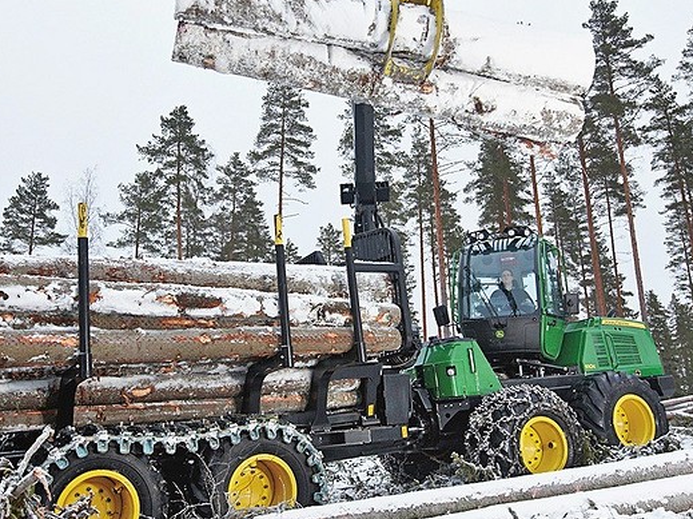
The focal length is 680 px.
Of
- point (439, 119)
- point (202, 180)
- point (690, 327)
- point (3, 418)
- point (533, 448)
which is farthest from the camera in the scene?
point (690, 327)

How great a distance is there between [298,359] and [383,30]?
313 centimetres

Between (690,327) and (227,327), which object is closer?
(227,327)

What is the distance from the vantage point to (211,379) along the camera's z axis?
5.98m

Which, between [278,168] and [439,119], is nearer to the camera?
[439,119]

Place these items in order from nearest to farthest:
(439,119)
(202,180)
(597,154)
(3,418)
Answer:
(3,418), (439,119), (597,154), (202,180)

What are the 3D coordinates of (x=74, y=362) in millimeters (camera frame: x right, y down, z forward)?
(-2118, 796, 5150)

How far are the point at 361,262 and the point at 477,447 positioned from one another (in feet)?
8.05

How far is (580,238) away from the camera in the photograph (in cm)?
3157

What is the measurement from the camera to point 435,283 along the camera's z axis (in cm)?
2702

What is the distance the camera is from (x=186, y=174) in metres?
27.5

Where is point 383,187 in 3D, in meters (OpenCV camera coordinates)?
(0.39, -0.78, 7.24)

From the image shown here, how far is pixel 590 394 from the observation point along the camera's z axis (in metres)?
8.50

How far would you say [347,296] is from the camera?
6.68 meters

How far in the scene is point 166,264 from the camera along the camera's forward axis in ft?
19.0

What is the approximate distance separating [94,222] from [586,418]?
28871 mm

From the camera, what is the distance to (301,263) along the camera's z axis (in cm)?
685

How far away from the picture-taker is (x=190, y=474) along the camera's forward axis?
5.50 metres

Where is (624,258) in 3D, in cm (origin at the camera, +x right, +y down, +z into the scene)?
(1112, -7, 2782)

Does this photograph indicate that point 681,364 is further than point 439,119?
Yes

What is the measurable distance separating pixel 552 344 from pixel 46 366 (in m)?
6.41

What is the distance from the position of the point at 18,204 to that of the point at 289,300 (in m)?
28.5

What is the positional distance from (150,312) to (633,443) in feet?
21.9
